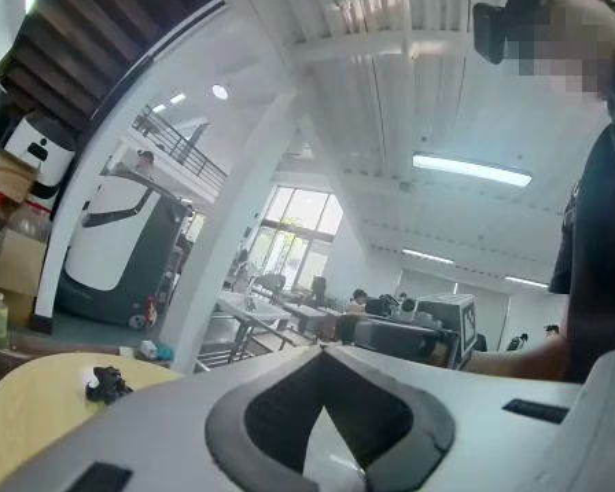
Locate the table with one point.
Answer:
(22,396)

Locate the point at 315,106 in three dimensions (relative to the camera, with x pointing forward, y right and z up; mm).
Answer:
(1888, 55, 1430)

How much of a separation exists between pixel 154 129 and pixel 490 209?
27.060 ft

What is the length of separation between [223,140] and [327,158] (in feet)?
19.776

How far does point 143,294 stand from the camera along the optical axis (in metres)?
1.316

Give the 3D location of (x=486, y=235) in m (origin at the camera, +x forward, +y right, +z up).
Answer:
(2.989, 3.238, 0.182)

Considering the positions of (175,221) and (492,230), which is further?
(492,230)

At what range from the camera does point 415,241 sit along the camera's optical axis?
4.398 meters

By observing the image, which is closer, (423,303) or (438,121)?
(423,303)

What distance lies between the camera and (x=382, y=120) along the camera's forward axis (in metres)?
1.875

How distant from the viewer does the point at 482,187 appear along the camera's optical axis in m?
2.064

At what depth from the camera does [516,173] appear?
4.221 feet

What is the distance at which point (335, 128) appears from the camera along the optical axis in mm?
2255

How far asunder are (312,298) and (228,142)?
6.115 m

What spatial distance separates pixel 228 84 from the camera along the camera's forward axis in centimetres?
462.6

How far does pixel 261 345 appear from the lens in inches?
48.62

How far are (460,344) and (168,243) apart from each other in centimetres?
178.4

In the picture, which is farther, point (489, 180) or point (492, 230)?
point (492, 230)
